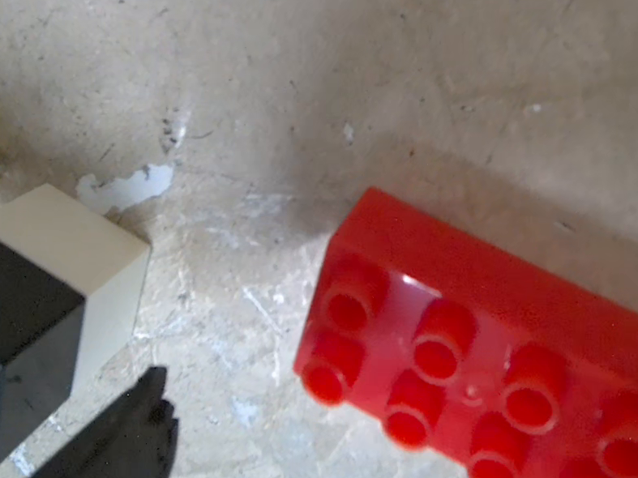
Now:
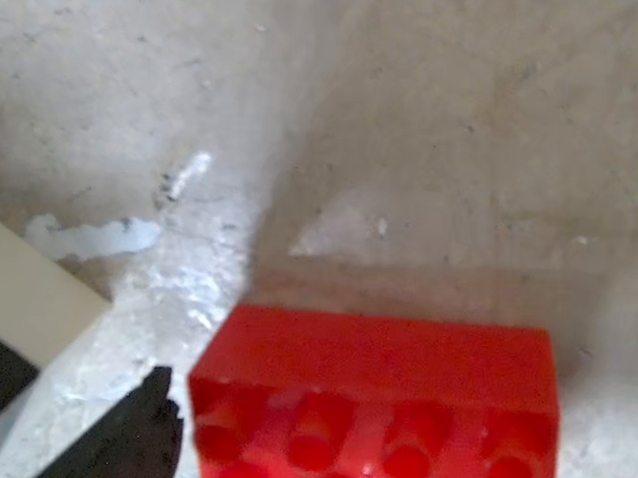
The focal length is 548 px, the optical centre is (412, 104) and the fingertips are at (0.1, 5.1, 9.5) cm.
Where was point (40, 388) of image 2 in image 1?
[94, 319]
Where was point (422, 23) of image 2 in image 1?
out of view
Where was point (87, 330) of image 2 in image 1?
[130, 269]
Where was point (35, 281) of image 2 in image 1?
[78, 227]
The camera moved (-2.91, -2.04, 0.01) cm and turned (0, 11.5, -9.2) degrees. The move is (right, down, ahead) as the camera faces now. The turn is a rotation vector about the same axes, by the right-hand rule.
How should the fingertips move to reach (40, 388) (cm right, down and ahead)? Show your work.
In image 1: (94, 319)
Lens distortion: small
Without the rotation = (94, 319) rotated by (0, -11.5, 9.2) degrees = (-113, 282)
Parallax in x = -113 − 40 = -153 px
Pixels from centre = -113 − 412 = -525 px
Depth = (focal length × move right − pixels from centre × move ahead) / parallax = (548 × (-2.91) − (-525) × 0.01) / (-153) = (-1594.68 − (-5.25)) / (-153) = -1589.43 / (-153) = 10.4 cm
Right of the camera ≈ -7.1 cm
Down from the camera ≈ 5.0 cm
Offset = (right, down, depth) − fingertips = (-7.1, 5.0, 10.4) − (0.1, 5.1, 9.5) = (-7.2, -0.1, 0.9) cm
Between the fingers? no
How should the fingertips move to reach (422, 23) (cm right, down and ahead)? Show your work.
In image 1: out of view, so can't triangulate
Depth by eye ≈ 9.2 cm
Right of the camera = (x − centre x) × depth / focal length = (422 − 412) × 9.2 / 548 = 0.2 cm
Down from the camera = (y − centre y) × depth / focal length = (23 − 104) × 9.2 / 548 = -1.4 cm
Offset = (right, down, depth) − fingertips = (0.2, -1.4, 9.2) − (0.1, 5.1, 9.5) = (0.1, -6.5, -0.3) cm
Between the fingers? no
